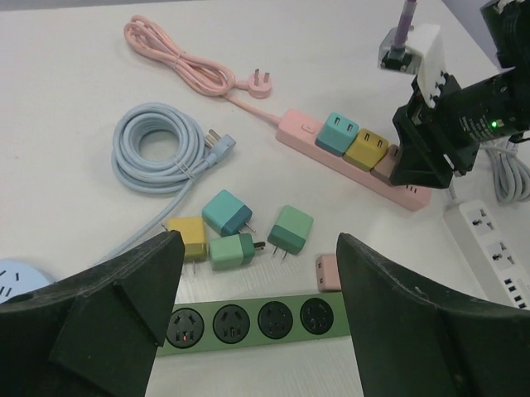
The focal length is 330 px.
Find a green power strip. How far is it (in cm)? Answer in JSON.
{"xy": [245, 322], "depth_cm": 32.0}
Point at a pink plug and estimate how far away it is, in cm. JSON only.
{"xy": [258, 83], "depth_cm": 47.0}
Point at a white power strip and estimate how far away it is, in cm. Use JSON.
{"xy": [499, 272], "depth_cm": 40.7}
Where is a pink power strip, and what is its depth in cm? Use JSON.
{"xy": [299, 130], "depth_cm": 43.7}
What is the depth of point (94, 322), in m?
0.075
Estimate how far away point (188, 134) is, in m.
0.380
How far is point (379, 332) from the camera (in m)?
0.089
